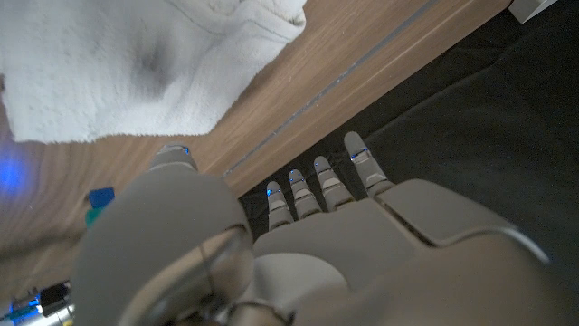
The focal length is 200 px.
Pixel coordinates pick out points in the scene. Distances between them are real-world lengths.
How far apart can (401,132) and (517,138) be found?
0.205 m

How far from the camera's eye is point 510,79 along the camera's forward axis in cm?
40.1

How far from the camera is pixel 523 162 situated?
1.340 feet

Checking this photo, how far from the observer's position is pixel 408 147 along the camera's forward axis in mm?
511

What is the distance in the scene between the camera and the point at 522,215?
419 mm

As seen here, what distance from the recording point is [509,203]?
1.398 ft

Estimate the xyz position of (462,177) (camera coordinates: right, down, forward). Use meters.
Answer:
(0.407, 0.018, 0.462)

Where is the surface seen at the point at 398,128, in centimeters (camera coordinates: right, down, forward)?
(29.1, -9.5, 51.7)

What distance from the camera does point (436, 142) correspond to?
48.0 cm

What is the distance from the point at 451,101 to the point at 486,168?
0.153 meters

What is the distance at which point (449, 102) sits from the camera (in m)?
0.457

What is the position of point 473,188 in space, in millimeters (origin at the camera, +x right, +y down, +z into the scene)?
(426, 42, 455)

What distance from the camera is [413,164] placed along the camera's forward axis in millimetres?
509

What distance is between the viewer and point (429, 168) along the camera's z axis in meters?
0.493
